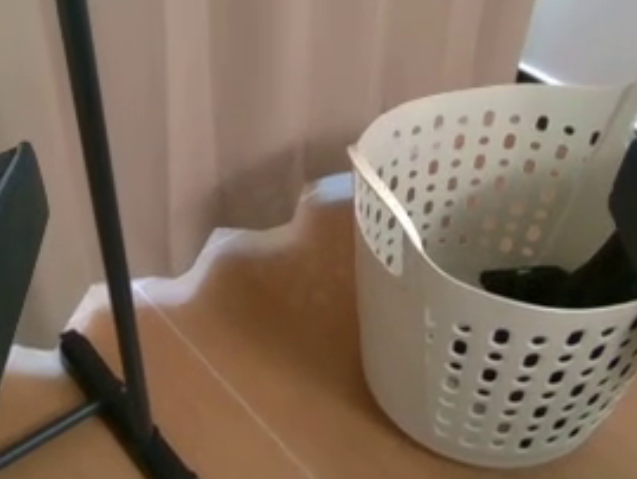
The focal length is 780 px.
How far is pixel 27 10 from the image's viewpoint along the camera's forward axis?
782mm

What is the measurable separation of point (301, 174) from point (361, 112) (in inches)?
5.68

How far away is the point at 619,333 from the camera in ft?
2.488

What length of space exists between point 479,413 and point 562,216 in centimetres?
34.7

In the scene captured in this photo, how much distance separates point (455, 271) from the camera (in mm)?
1165

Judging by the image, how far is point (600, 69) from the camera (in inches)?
53.33

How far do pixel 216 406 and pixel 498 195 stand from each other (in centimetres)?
47.8

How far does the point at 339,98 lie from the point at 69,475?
2.108ft

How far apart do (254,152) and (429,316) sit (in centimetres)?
43.8

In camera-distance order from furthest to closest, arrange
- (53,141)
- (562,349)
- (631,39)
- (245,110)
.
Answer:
1. (631,39)
2. (245,110)
3. (53,141)
4. (562,349)

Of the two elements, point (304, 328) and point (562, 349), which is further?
point (304, 328)

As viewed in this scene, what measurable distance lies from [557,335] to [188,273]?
61.6 centimetres

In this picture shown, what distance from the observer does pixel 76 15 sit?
544mm

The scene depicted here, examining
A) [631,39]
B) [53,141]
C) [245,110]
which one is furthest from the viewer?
[631,39]

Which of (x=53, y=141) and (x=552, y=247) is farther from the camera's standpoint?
(x=552, y=247)

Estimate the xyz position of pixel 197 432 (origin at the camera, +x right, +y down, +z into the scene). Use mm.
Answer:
(-153, 242, 983)

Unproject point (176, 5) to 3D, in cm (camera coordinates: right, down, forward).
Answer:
(-16.1, -26.4, 86.0)

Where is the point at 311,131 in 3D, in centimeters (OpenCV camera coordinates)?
(-1.2, -16.4, 117.5)

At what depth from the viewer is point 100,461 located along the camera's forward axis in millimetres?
944

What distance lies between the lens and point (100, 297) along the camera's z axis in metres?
1.101

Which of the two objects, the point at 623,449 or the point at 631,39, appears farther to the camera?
the point at 631,39

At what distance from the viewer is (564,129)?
3.329ft

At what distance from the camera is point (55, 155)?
2.942 feet
